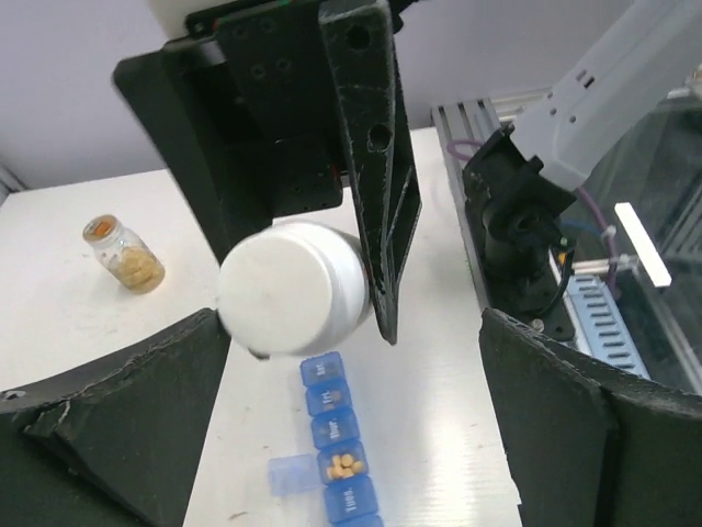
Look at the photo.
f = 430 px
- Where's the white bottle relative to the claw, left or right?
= left
